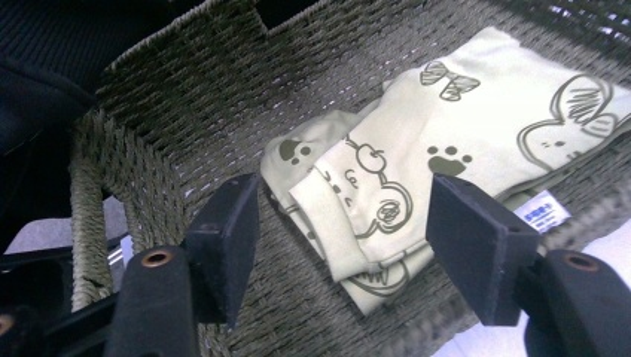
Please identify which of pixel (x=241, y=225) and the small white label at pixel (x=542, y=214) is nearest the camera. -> pixel (x=241, y=225)
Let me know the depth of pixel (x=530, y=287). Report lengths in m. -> 0.066 metres
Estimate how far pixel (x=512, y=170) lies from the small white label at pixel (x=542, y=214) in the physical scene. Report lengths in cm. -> 3.6 centimetres
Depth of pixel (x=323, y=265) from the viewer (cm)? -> 23.2 centimetres
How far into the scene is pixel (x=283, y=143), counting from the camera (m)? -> 0.246 metres
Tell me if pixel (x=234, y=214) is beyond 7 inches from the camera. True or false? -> false
